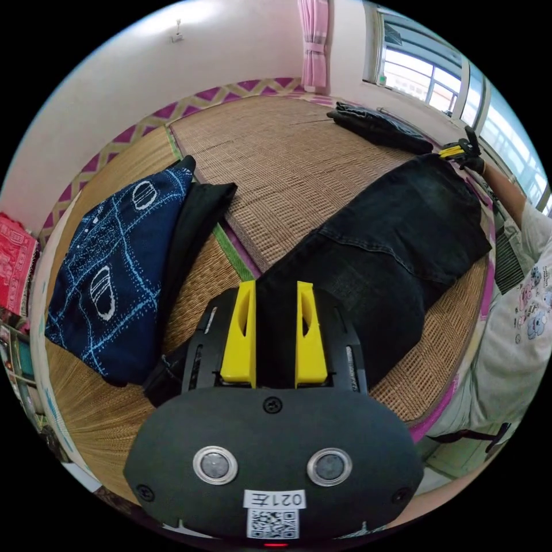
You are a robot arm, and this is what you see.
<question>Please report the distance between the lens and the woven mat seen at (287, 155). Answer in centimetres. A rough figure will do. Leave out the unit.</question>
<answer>34</answer>
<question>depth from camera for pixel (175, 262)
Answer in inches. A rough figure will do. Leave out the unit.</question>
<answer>7</answer>
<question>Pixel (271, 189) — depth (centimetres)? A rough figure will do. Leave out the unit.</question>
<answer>28</answer>
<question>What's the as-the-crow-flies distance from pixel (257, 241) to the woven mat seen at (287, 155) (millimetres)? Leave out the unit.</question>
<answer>292</answer>
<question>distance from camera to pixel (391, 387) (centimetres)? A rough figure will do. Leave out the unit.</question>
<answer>16</answer>
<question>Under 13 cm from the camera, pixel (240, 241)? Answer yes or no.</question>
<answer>no</answer>
